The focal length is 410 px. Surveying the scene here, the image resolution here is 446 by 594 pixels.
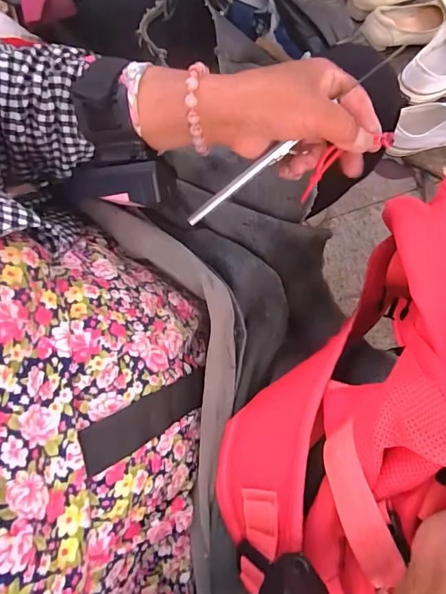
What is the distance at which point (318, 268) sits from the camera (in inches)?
17.07

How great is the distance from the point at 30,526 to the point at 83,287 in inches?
4.89

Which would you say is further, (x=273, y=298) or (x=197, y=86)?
(x=273, y=298)

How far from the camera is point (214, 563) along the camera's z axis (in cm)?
31.7

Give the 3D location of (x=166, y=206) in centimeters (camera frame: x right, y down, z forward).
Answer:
(-4.4, -8.0, 34.0)

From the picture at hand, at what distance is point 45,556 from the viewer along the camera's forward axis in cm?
22.0

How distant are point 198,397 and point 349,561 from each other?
0.481ft

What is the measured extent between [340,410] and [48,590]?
7.13 inches

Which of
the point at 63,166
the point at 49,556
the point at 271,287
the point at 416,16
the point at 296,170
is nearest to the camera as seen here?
the point at 49,556

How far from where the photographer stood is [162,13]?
539mm

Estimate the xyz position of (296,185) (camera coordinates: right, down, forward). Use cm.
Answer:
(7.2, -11.0, 37.0)

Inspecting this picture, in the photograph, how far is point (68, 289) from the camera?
0.894ft

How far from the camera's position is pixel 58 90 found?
26.1cm

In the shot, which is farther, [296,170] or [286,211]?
[286,211]

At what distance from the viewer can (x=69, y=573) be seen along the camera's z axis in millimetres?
230

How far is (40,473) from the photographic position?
0.755 feet

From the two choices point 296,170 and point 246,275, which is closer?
point 296,170

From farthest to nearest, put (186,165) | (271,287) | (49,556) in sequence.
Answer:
(271,287) > (186,165) > (49,556)

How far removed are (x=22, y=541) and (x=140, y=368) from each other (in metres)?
0.096

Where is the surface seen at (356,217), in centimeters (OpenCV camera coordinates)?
(25.0, -15.4, 71.2)

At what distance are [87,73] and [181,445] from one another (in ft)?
0.825

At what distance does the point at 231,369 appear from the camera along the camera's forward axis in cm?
32.9

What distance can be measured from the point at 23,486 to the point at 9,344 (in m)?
0.065
